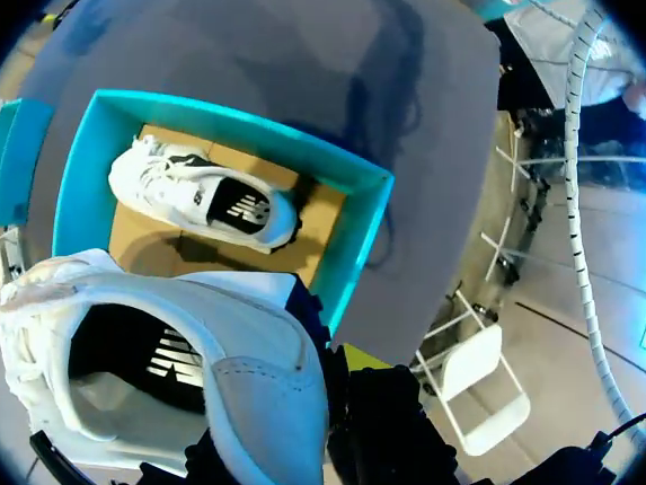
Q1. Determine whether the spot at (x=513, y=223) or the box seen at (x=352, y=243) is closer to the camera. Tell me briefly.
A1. The box seen at (x=352, y=243) is the nearer one.

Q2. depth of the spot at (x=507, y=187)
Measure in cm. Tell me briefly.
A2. That's 125.8cm.

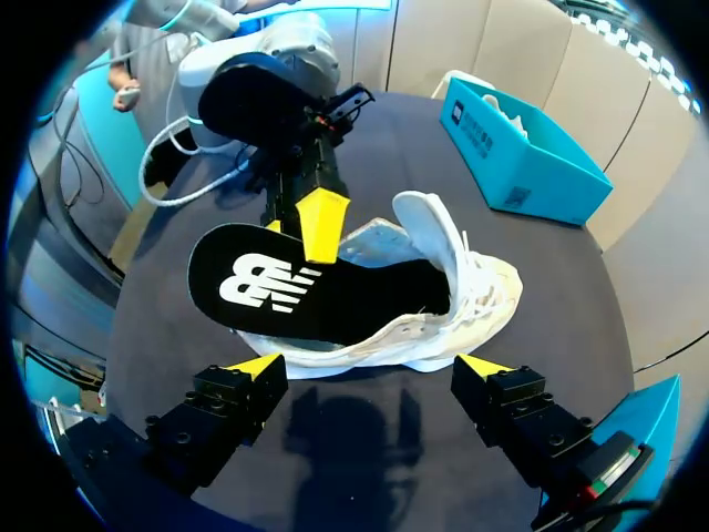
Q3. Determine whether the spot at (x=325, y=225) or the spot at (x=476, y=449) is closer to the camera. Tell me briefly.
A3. The spot at (x=325, y=225) is the nearer one.

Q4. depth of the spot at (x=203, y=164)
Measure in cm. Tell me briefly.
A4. That's 37.7cm.

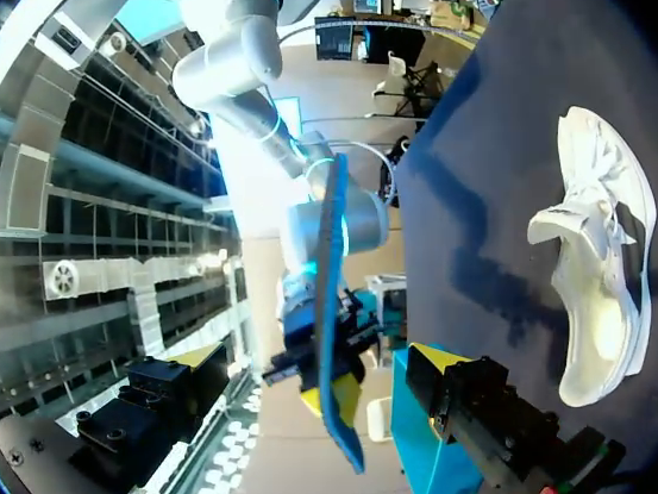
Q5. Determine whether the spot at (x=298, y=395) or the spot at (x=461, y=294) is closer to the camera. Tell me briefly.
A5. The spot at (x=461, y=294) is the nearer one.

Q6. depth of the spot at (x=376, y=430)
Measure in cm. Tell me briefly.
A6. That's 187.0cm.

